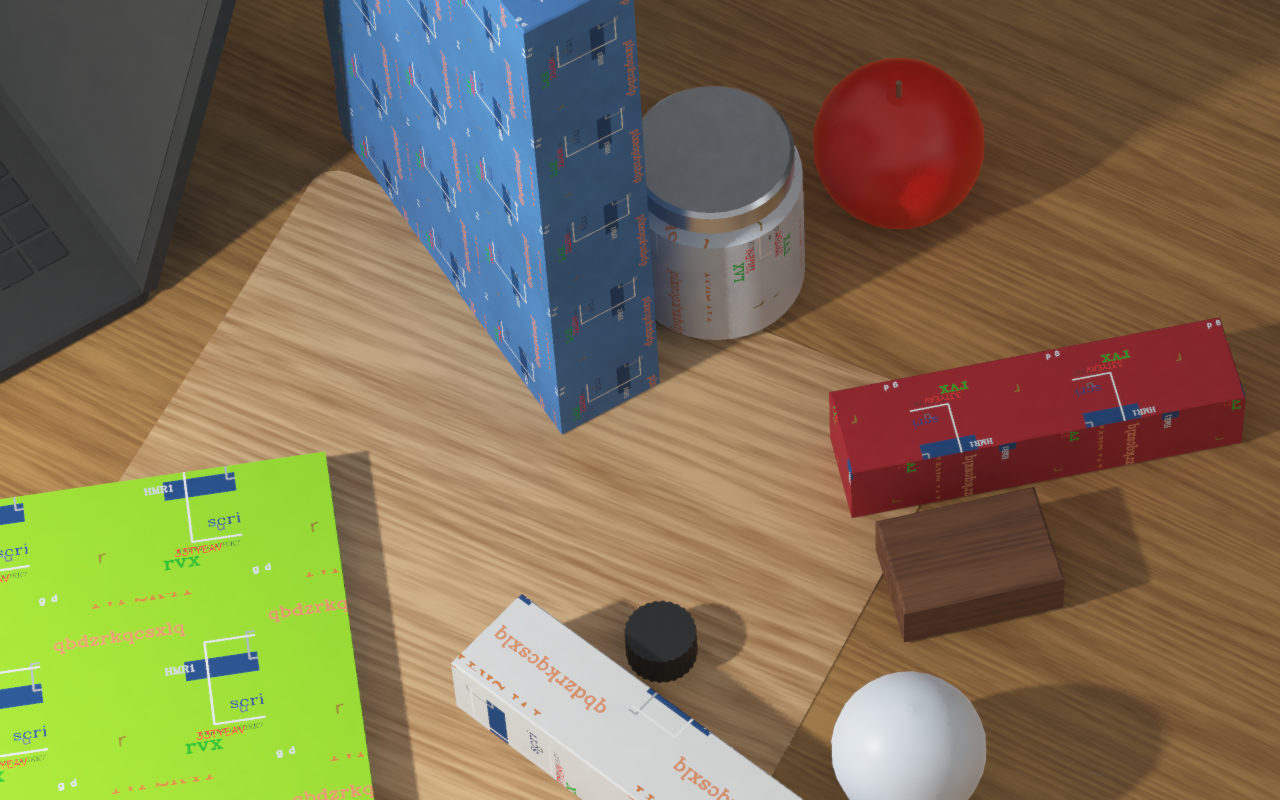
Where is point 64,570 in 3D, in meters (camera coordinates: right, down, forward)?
(-0.257, 0.076, 2.414)

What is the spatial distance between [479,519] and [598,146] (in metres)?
0.217

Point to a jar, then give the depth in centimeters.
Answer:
[722, 212], 241.0 centimeters

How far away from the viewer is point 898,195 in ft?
8.119

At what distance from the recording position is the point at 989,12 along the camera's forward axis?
102.03 inches

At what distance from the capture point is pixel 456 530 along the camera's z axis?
2439mm

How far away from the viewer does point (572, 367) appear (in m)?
2.427

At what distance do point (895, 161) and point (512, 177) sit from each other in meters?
0.217

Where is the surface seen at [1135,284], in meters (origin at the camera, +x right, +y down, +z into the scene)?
(0.229, -0.053, 2.500)

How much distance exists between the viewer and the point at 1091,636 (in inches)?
94.30

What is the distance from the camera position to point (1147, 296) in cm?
249.6

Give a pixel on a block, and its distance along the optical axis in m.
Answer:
(969,564), 2.387 m

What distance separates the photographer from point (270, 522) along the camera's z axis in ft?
7.951

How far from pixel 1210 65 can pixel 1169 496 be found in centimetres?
24.5

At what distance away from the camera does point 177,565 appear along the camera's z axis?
7.916 ft

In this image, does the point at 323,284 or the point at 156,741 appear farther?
the point at 323,284

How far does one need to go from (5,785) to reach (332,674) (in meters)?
0.151
